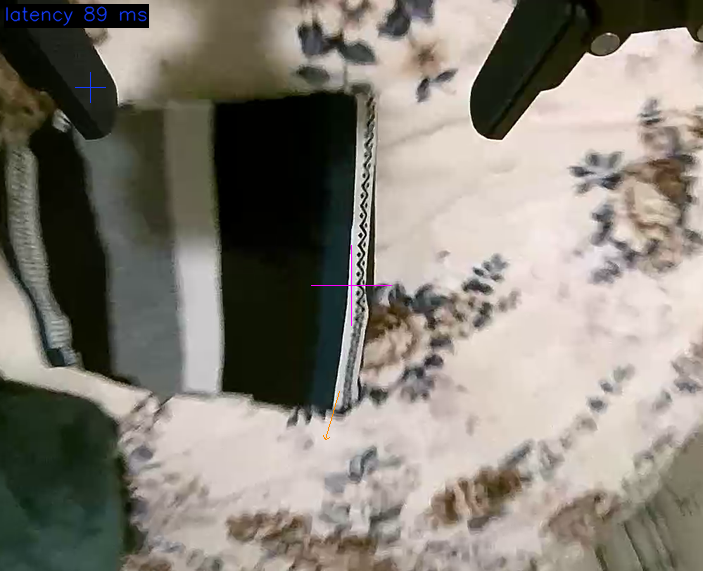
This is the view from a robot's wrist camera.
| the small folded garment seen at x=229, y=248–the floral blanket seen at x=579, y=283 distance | 33.7 centimetres. |
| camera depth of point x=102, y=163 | 25.2 centimetres. |
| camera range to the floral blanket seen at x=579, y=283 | 39.8 centimetres. |
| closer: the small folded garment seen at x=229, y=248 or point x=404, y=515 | The small folded garment seen at x=229, y=248. |
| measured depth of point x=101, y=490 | 40.1 centimetres. |
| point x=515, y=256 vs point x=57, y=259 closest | Point x=57, y=259. |
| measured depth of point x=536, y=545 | 73.1 centimetres. |
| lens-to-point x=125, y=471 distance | 49.8 centimetres. |
